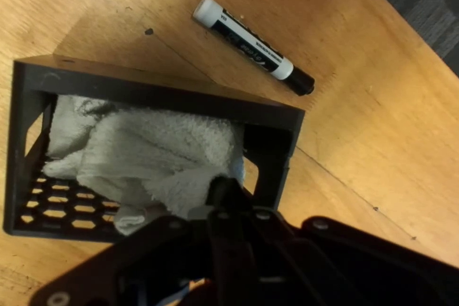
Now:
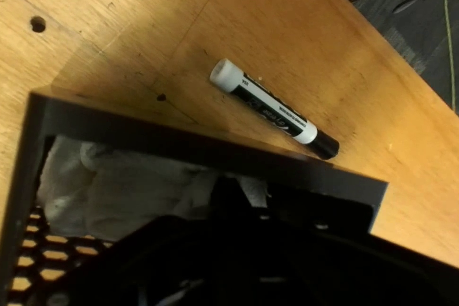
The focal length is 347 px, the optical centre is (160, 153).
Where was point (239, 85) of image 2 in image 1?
[218, 20]
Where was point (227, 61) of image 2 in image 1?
out of view
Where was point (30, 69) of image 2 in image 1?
[34, 1]
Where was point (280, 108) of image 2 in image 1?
[256, 43]
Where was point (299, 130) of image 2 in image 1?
[275, 66]
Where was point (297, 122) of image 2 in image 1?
[273, 58]
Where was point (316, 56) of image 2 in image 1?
out of view
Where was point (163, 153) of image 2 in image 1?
moved
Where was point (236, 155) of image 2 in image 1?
moved
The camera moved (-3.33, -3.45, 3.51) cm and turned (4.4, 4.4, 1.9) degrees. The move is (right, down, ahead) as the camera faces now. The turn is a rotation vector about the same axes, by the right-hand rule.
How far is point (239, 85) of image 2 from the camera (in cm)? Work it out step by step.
Same point in image 1: (218, 20)
Lens distortion: small
Corrected for the turn = (218, 20) rotated by (-4.4, -4.4, -1.9) degrees = (186, 49)
Shift in x = 186 - 239 = -53 px
Pixels from centre = 186 - 160 = 26 px
Depth = (focal length * move right - pixels from centre * move ahead) / shift = (347 * (-3.33) - 26 * 3.51) / (-53) = (-1155.51 - 91.26) / (-53) = -1246.77 / (-53) = 23.5 cm
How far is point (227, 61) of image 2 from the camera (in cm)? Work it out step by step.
Same point in image 1: out of view, so can't triangulate
Estimated depth ~ 23.2 cm
